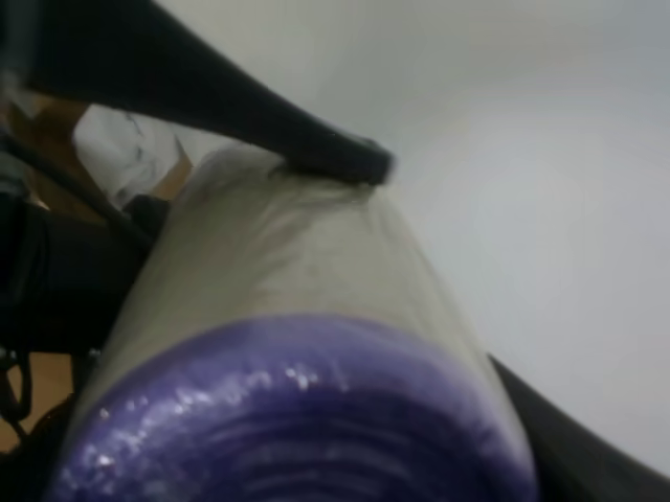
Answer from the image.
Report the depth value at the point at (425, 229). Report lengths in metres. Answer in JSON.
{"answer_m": 0.328}
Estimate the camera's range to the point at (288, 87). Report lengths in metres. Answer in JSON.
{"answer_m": 0.370}
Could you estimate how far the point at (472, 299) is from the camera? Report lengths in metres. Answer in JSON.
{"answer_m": 0.314}
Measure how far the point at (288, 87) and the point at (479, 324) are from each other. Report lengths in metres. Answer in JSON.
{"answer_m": 0.173}
